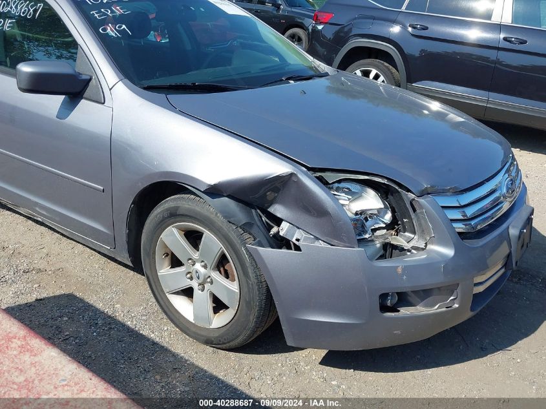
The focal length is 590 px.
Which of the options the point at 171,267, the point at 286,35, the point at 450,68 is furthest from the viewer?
the point at 286,35

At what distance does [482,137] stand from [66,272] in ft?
8.56

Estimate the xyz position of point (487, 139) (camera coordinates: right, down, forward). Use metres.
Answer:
(1.21, -0.37, 3.30)

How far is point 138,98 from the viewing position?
293 cm

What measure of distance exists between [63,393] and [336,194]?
1.42 metres

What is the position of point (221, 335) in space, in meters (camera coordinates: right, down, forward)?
(-0.25, 0.63, 2.82)

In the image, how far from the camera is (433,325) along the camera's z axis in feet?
8.49

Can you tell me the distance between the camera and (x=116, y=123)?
116 inches

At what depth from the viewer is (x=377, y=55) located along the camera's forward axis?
7039mm

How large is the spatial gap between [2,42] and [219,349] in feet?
7.86

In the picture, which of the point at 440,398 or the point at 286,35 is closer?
the point at 440,398

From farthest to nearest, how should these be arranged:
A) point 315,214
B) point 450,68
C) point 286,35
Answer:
point 286,35 → point 450,68 → point 315,214

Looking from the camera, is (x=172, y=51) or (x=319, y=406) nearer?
(x=319, y=406)

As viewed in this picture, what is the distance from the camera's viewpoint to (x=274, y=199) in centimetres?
253

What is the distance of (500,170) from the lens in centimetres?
306

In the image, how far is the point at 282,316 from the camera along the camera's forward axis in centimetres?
257

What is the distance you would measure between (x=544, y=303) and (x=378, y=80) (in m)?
3.99

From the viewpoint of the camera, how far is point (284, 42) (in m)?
4.25

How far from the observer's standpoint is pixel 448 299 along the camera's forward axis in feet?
8.43

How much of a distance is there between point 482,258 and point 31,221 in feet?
10.6

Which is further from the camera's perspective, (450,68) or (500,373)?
(450,68)

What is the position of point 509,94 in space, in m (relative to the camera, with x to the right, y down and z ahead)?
(2.47, -1.15, 6.11)

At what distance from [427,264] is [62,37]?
92.4 inches
